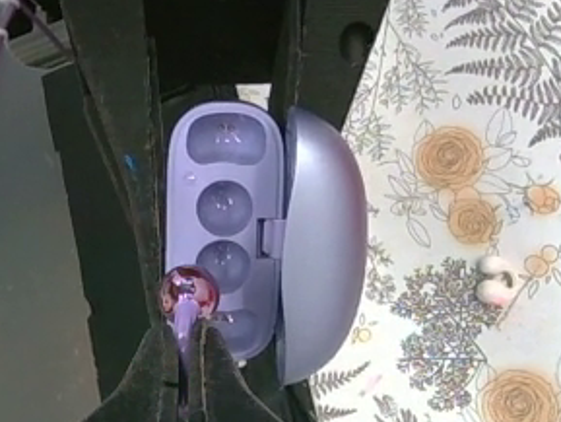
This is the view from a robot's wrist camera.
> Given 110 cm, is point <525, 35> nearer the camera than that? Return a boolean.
True
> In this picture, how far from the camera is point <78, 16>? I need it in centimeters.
16.7 cm
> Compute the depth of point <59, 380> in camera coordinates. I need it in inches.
19.1 in
